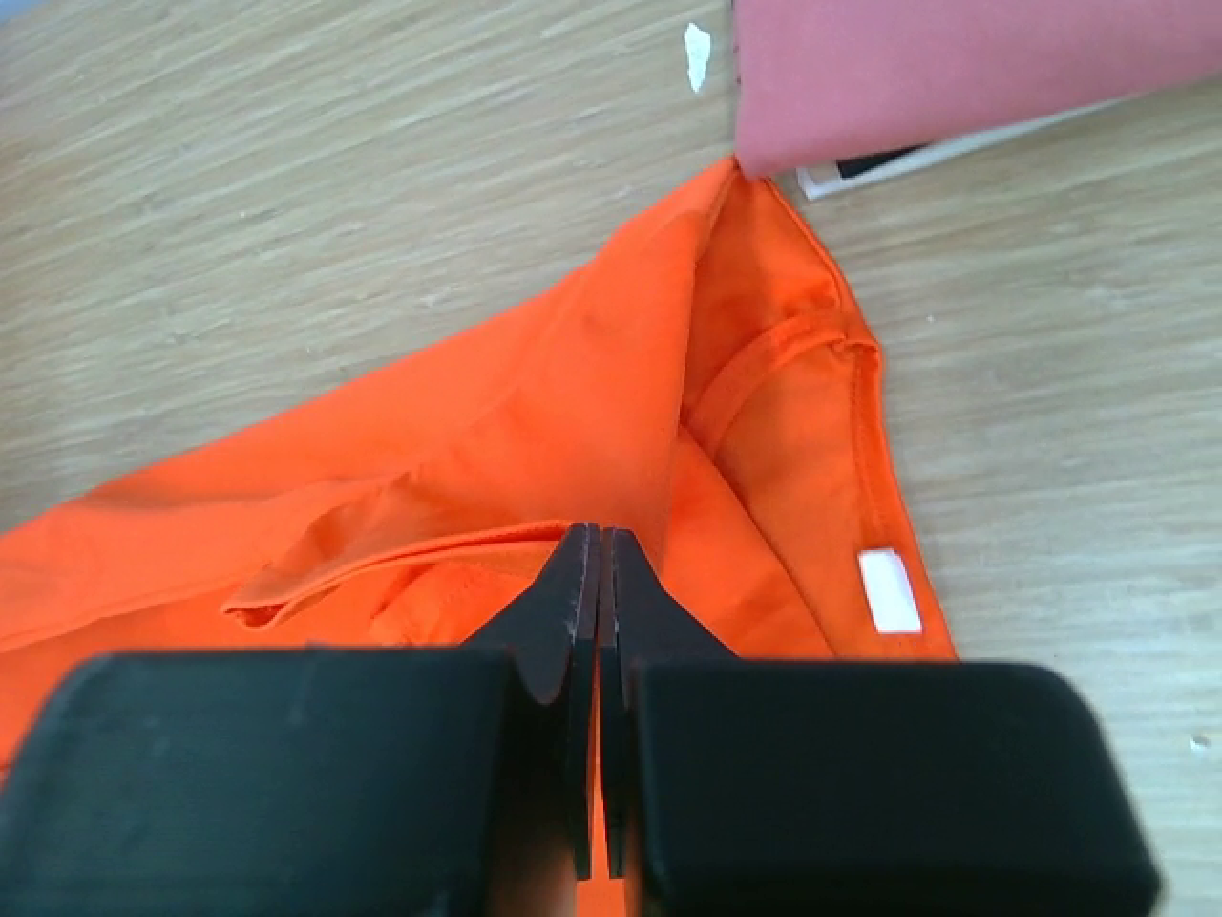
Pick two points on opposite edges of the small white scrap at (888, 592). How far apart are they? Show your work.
Physical span: about 2.6 cm
Edges: (877, 551), (900, 632)
Span in pixels = sqrt((900 - 877)^2 + (632 - 551)^2) = 84 px
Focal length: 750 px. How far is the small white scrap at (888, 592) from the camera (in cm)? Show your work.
Distance from the camera = focal length * physical span / span in pixels = 750 * 2.6 / 84 = 23.2 cm
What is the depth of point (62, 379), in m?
0.417
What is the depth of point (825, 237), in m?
0.270
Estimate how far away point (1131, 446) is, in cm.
22.9
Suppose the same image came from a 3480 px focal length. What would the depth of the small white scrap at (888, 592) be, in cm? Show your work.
Distance from the camera = focal length * physical span / span in pixels = 3480 * 2.6 / 84 = 107.7 cm
